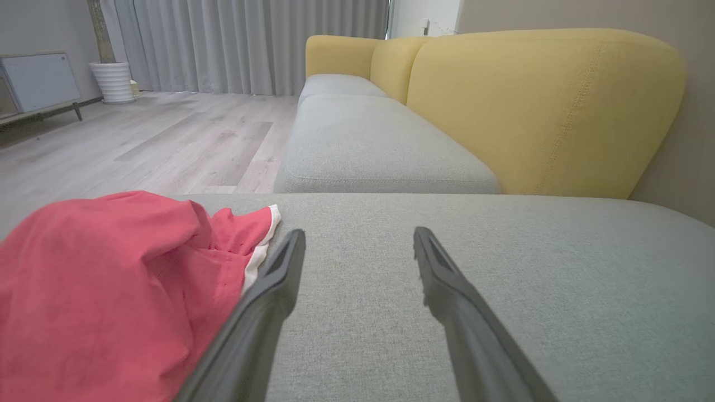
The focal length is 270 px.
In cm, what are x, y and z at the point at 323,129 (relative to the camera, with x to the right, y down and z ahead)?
(-10.4, -25.1, 82.2)

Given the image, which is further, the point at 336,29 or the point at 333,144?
the point at 336,29

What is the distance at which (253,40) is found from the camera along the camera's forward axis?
312.7 centimetres

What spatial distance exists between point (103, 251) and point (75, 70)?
132.81 inches

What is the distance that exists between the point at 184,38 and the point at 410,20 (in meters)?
2.537

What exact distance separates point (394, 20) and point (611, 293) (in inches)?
133.96

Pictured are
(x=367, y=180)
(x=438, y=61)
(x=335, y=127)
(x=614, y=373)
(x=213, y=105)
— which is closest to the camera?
(x=614, y=373)

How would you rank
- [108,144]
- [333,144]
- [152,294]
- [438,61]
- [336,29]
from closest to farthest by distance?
[152,294], [333,144], [438,61], [108,144], [336,29]

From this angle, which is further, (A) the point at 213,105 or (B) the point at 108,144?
(A) the point at 213,105

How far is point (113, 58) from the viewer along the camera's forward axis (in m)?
2.524

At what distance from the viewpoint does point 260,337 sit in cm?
6.5

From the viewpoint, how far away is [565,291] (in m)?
0.277

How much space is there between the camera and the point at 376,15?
10.394 feet

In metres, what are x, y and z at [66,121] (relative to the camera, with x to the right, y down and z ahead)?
(-2.249, -0.710, 1.987)

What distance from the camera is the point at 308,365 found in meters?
0.205

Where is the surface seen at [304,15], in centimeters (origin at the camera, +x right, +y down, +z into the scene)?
(-60.8, -226.8, 307.7)

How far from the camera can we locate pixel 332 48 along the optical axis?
250.0cm

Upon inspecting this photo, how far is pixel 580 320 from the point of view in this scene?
0.249m

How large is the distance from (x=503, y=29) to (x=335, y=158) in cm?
114.3

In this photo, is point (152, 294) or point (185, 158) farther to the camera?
point (185, 158)

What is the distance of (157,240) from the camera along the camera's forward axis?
174 millimetres

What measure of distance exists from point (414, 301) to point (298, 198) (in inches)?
10.35

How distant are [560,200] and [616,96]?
263 millimetres
